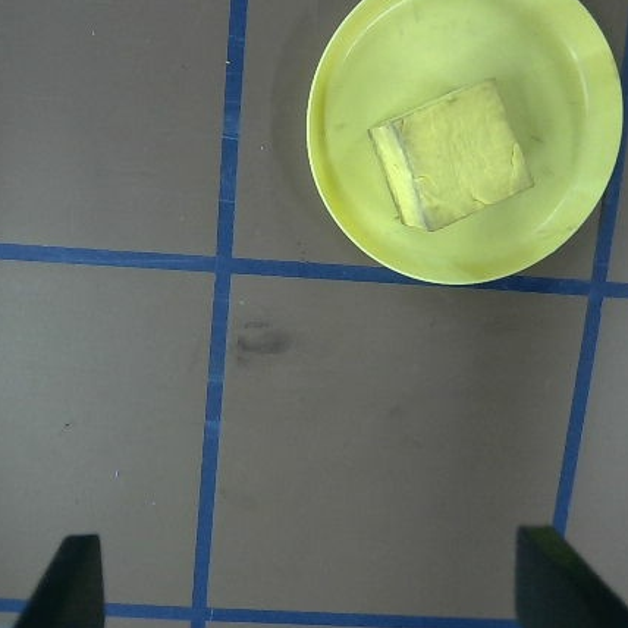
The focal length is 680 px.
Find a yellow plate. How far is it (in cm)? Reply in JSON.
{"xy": [459, 21], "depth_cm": 40.0}
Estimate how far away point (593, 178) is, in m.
0.41
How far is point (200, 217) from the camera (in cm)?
41.7
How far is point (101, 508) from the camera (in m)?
0.45
